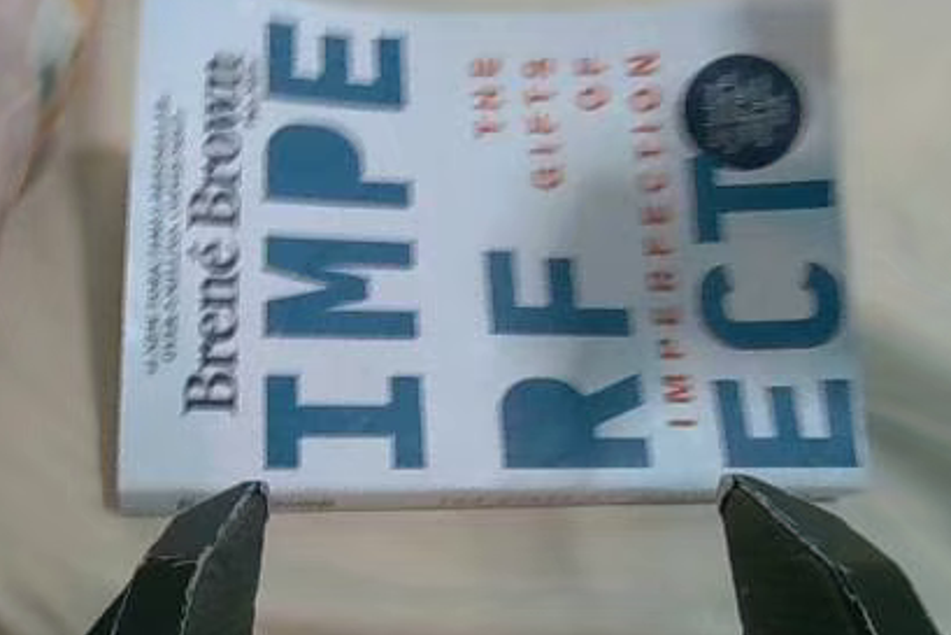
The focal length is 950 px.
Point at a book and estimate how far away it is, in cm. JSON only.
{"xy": [480, 264], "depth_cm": 24.7}
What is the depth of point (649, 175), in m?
0.26
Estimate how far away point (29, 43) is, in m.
0.23
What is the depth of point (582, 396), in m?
0.24
